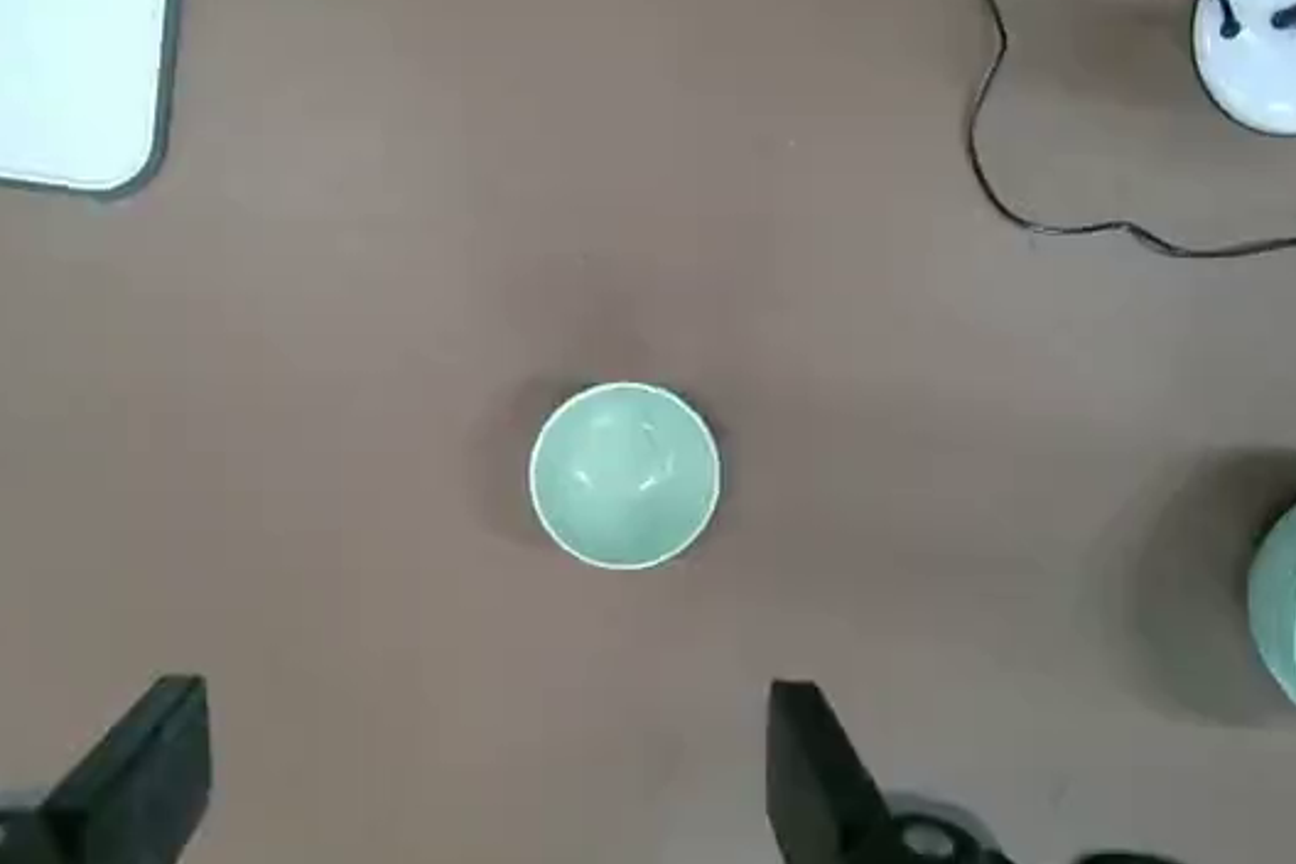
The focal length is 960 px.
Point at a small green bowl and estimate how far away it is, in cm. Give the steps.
Pixel: (624, 465)
Endpoints: (531, 477), (720, 477)
Apparent size = 720 - 531 = 189 px
True size ≈ 12.2 cm
Distance = focal length * true size / apparent size = 960 * 12.2 / 189 = 62.0 cm
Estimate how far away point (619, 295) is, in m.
0.643
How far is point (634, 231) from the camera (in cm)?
63.8
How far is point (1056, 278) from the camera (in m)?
0.641
